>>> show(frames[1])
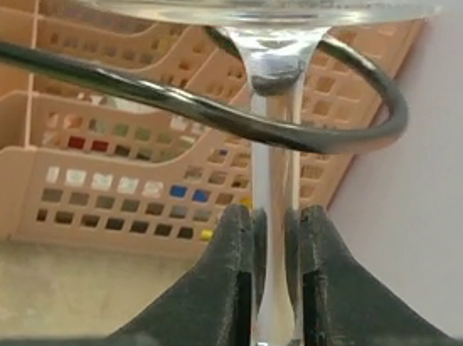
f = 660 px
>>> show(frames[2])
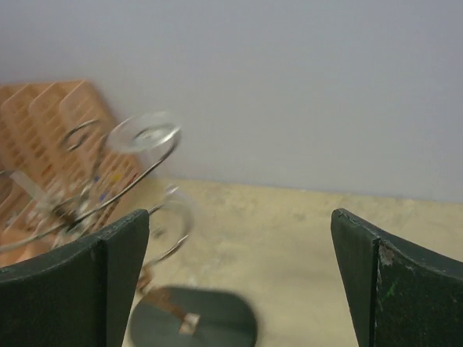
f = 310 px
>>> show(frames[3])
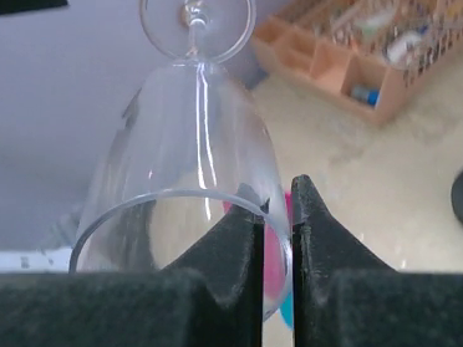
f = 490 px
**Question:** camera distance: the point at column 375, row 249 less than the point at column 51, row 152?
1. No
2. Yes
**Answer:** 2.

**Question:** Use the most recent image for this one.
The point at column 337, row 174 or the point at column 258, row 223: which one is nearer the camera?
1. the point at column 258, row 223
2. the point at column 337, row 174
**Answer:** 1.

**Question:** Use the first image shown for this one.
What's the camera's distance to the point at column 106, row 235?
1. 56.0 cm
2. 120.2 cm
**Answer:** 1.

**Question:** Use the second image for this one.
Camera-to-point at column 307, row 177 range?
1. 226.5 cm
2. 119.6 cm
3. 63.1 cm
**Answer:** 3.

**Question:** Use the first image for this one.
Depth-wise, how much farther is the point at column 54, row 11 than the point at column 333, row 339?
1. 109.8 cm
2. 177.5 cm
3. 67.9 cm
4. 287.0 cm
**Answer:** 3.

